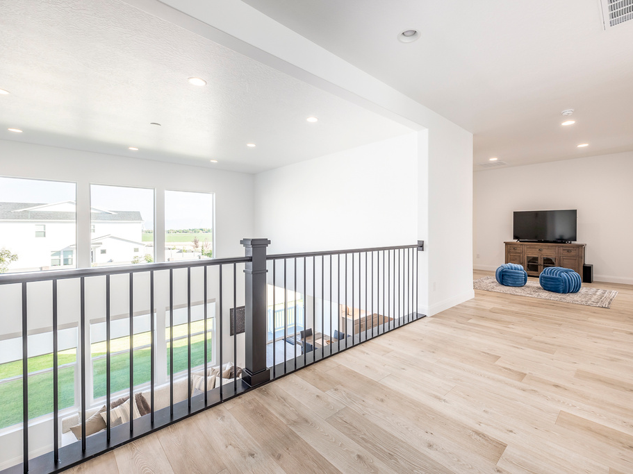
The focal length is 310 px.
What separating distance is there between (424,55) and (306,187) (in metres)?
3.86

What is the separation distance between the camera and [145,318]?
6.51m

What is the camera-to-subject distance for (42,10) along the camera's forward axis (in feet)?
6.27

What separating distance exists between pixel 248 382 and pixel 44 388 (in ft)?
20.7

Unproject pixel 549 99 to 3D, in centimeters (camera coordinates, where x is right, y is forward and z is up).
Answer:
(252, 317, 148)

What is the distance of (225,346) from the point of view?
7280 millimetres

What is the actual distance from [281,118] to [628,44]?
3164mm

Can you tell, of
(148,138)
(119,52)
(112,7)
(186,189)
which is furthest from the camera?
(186,189)

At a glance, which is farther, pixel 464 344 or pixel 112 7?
pixel 464 344

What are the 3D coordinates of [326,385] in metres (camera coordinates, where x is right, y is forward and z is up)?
(0.07, 2.08, -1.02)

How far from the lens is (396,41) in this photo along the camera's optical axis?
2.25 m

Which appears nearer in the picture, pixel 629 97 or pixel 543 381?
pixel 543 381

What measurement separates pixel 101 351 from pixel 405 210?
652 cm

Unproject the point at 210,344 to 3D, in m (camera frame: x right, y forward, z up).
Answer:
(-2.50, 7.33, -2.55)

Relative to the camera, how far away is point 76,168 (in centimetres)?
537

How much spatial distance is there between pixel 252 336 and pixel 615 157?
7.36 m

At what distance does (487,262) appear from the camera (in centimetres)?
732

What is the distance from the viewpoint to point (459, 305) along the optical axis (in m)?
4.13

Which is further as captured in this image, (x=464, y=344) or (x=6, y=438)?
(x=6, y=438)

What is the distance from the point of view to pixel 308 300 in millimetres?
6302

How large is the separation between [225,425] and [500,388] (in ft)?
5.74

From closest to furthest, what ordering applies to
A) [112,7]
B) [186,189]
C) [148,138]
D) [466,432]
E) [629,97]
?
[466,432], [112,7], [629,97], [148,138], [186,189]

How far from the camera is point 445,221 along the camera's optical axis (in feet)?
12.8
